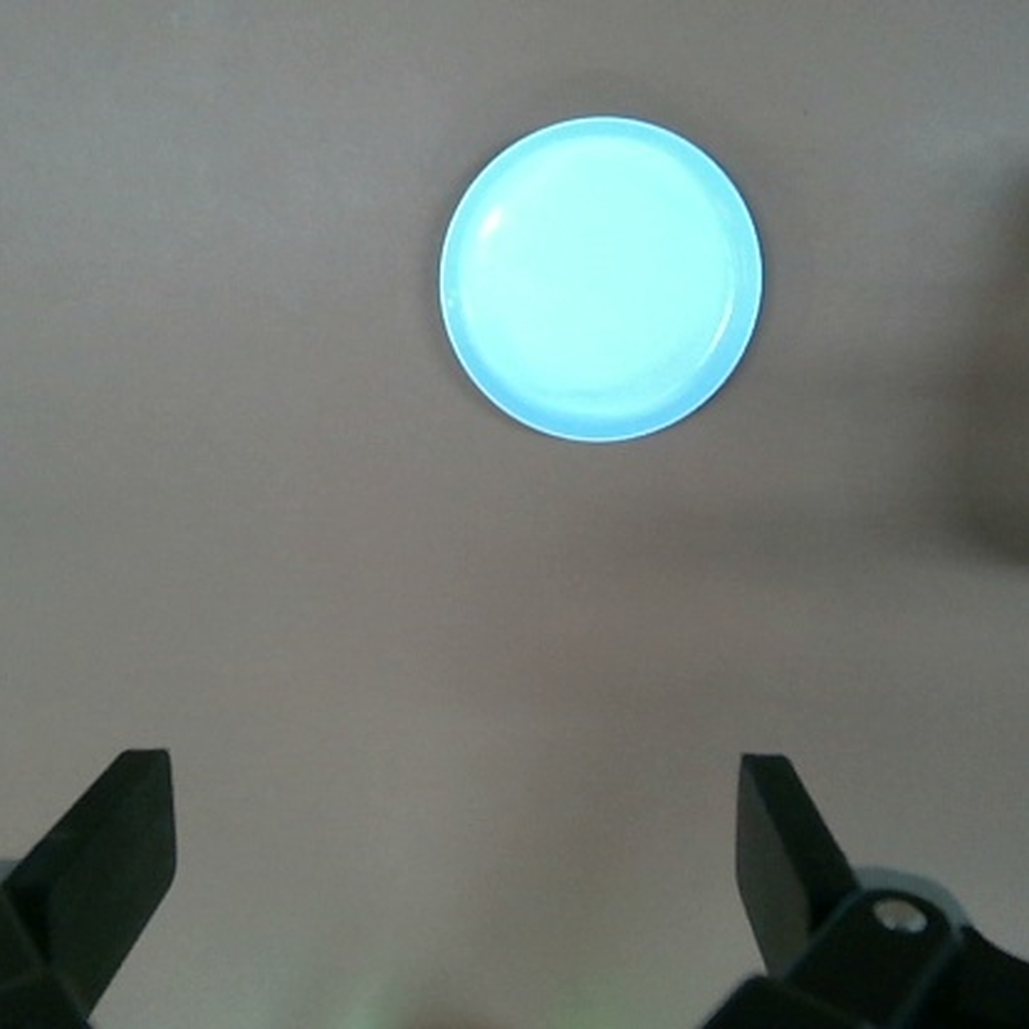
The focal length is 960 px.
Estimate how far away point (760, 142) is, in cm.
55.5
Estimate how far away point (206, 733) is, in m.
0.644
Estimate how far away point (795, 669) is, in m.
0.616
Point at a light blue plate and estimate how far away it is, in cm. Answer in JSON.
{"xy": [602, 251], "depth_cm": 56.3}
